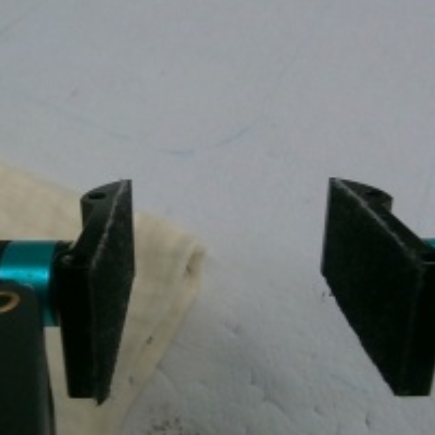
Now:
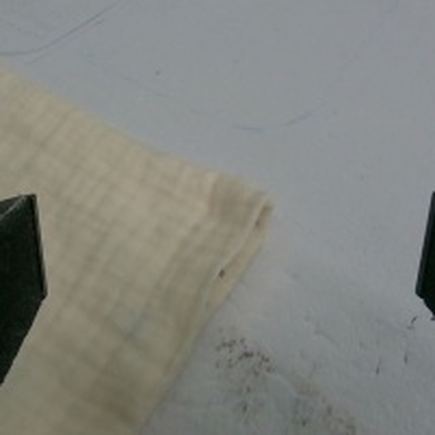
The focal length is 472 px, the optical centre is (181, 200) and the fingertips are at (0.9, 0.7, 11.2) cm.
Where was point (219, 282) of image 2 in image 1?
[147, 350]
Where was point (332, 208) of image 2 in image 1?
[274, 243]
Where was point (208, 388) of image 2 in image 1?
out of view
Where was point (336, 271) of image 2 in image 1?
[283, 319]
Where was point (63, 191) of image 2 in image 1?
out of view
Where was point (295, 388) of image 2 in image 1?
out of view
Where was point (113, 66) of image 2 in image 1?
[18, 91]
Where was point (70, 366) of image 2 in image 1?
out of view
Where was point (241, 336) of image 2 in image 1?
[175, 415]
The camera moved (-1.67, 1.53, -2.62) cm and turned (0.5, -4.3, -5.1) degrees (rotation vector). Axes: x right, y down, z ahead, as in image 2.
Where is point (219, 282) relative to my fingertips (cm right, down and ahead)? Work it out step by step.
Same point in image 1: (147, 350)
Lens distortion: small
Corrected for the turn = (147, 350) rotated by (-0.5, 4.3, 5.1) degrees = (169, 352)
Parallax in y = 352 - 282 = 70 px
Pixels from centre = 352 - 200 = 152 px
Depth = (focal length * move down - pixels from centre * move ahead) / parallax = (472 * 1.53 - 152 * (-2.62)) / 70 = (722.16 - (-398.24)) / 70 = 1120.4 / 70 = 16.0 cm
Right of the camera = (x - centre x) * depth / focal length = (219 - 181) * 16.0 / 472 = 1.3 cm
Down from the camera = (y - centre y) * depth / focal length = (282 - 200) * 16.0 / 472 = 2.8 cm
Offset = (right, down, depth) - fingertips = (1.3, 2.8, 16.0) - (0.9, 0.7, 11.2) = (0.4, 2.1, 4.8) cm
Would closing now pinch that exact spot? no
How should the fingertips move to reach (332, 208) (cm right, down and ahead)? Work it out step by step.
Same point in image 1: (274, 243)
Lens distortion: small
Corrected for the turn = (274, 243) rotated by (-0.5, 4.3, 5.1) degrees = (307, 258)
Parallax in y = 258 - 208 = 50 px
Pixels from centre = 258 - 200 = 58 px
Depth = (focal length * move down - pixels from centre * move ahead) / parallax = (472 * 1.53 - 58 * (-2.62)) / 50 = (722.16 - (-151.96)) / 50 = 874.12 / 50 = 17.5 cm
Right of the camera = (x - centre x) * depth / focal length = (332 - 181) * 17.5 / 472 = 5.6 cm
Down from the camera = (y - centre y) * depth / focal length = (208 - 200) * 17.5 / 472 = 0.3 cm
Offset = (right, down, depth) - fingertips = (5.6, 0.3, 17.5) - (0.9, 0.7, 11.2) = (4.7, -0.4, 6.3) cm
Would closing now pinch that exact spot? no
